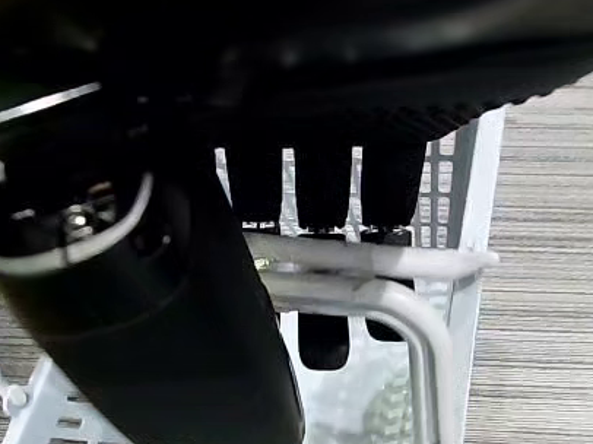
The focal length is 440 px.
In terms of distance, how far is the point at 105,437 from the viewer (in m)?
0.282

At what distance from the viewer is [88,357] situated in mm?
60

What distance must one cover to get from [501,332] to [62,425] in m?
0.602

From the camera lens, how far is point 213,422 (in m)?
0.078

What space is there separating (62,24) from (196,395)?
0.055m

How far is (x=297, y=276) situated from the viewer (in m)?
0.100

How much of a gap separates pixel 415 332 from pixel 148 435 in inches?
2.60

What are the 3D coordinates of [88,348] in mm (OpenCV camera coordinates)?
(-29, 18, 59)

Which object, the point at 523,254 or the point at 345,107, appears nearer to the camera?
the point at 345,107

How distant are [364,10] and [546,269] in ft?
2.533

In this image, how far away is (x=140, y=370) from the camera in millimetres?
64

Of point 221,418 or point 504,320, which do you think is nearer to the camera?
point 221,418

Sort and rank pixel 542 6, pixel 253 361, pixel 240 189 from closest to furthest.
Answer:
pixel 542 6 → pixel 253 361 → pixel 240 189

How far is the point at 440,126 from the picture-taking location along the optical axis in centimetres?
7.7

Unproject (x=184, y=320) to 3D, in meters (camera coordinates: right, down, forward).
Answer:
(-0.016, 0.014, 0.062)

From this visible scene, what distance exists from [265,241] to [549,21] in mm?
64

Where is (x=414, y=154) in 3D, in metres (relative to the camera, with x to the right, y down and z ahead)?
(0.028, -0.016, 0.107)

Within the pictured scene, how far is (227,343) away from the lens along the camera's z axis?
0.225 ft

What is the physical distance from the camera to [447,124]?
3.02 inches

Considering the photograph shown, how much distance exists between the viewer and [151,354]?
6.2cm

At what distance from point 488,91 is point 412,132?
0.066 ft

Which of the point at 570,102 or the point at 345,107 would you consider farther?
the point at 570,102

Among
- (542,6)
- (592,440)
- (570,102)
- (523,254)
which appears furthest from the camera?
(570,102)
